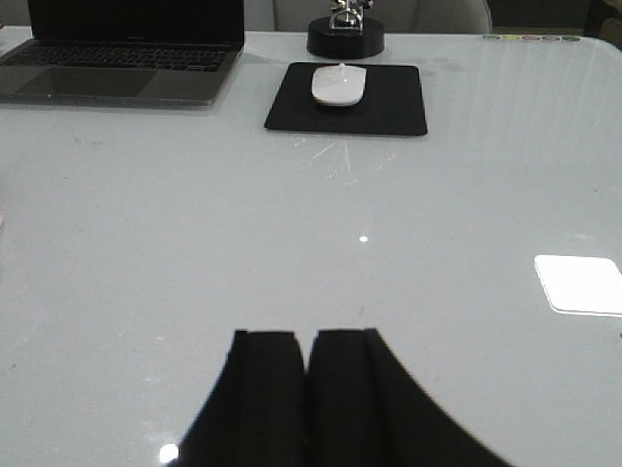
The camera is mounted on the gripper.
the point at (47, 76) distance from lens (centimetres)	66.1
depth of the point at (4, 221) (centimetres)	42.9
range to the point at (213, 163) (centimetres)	50.9
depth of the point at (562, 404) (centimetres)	29.9
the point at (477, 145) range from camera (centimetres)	54.1
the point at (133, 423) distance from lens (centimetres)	28.5
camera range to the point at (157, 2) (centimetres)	76.0
